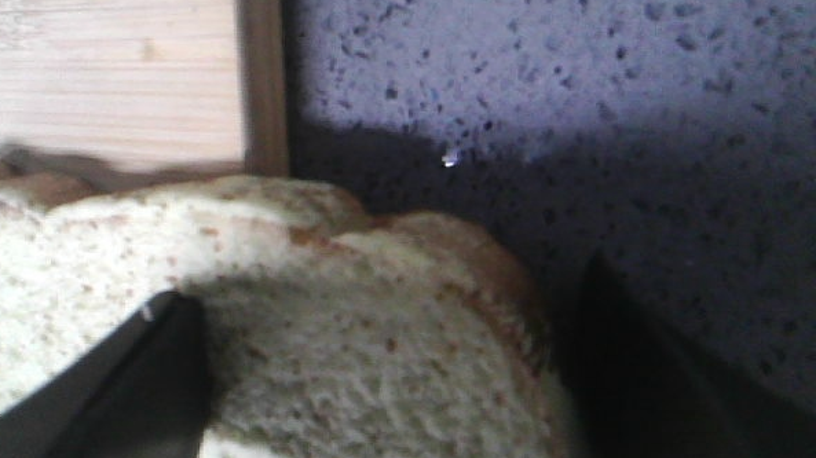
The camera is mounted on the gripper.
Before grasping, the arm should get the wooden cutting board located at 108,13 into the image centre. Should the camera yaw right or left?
left

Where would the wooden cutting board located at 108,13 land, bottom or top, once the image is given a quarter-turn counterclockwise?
bottom

